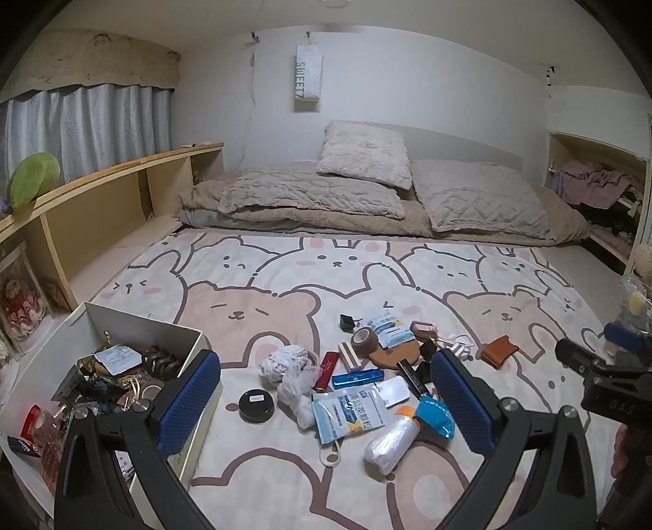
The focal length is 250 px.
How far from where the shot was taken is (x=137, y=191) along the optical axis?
828 millimetres

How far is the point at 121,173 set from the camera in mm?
487

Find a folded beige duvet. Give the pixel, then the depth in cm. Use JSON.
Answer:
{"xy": [370, 224], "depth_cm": 84.9}

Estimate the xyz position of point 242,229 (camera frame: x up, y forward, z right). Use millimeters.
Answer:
(179, 850, -289)

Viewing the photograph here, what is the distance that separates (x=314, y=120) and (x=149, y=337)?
1.17 m

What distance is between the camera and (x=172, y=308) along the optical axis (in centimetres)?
47.8

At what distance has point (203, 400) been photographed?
90 millimetres

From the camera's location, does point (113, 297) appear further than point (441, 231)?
No

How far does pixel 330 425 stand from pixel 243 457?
12.0 cm

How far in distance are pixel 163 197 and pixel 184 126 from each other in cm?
50.2

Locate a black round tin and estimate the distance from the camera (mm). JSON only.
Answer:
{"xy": [256, 405], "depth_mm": 305}

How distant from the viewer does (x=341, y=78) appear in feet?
3.02

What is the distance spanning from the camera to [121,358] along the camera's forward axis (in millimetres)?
258

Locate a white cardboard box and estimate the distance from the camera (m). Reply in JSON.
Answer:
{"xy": [186, 343], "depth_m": 0.285}

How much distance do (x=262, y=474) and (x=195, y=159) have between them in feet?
4.59

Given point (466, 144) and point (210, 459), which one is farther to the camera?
point (466, 144)

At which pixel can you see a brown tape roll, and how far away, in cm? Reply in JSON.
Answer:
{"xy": [364, 339], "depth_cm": 40.0}

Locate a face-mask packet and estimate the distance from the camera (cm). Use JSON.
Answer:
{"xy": [349, 416], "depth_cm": 29.3}

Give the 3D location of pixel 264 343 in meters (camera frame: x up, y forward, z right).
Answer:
(-0.115, 0.437, -0.107)

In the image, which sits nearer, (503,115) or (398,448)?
(398,448)

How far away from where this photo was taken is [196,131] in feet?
3.49

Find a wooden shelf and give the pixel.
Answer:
(102, 204)

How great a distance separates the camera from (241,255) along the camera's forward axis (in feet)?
2.30
